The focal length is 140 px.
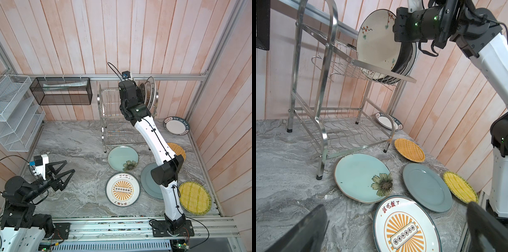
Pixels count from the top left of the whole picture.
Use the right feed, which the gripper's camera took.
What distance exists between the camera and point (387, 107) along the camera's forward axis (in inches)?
40.13

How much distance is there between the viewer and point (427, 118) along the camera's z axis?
0.882 m

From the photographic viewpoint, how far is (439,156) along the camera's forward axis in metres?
0.843

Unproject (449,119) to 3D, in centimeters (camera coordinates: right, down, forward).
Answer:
(39.8, -3.4, 79.4)

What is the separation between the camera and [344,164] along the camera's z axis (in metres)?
0.483

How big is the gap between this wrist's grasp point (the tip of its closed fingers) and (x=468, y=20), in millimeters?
312

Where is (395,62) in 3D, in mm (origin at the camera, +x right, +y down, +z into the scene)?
(43, -186, 445)

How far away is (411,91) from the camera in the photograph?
3.117 feet

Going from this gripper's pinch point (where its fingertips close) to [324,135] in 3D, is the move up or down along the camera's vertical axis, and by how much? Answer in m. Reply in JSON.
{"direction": "up", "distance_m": 0.029}

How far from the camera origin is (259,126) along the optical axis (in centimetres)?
51.2

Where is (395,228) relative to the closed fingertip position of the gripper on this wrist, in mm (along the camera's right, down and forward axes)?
(26, 206, 280)

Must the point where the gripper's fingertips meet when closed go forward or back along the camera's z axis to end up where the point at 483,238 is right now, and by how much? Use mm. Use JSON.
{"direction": "back", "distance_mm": 23}

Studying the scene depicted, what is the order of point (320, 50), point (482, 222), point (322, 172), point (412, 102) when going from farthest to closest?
point (412, 102) → point (320, 50) → point (322, 172) → point (482, 222)

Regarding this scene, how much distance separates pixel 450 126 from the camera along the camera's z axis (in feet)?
2.596

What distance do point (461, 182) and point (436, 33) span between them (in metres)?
0.627

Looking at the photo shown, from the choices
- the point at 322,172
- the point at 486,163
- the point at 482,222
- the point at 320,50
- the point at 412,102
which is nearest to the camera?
the point at 482,222

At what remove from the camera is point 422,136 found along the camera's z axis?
2.991 ft

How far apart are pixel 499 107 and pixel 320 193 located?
815mm

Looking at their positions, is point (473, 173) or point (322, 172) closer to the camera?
point (322, 172)

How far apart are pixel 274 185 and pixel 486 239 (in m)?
0.447

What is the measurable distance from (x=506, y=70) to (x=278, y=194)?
56.6 cm

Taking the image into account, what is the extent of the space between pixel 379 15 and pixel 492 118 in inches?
26.08

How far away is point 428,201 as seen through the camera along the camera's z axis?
0.487 m

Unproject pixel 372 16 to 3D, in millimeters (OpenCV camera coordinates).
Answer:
(-28, -312, 444)

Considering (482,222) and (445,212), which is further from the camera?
(445,212)

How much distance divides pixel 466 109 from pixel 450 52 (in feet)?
1.036
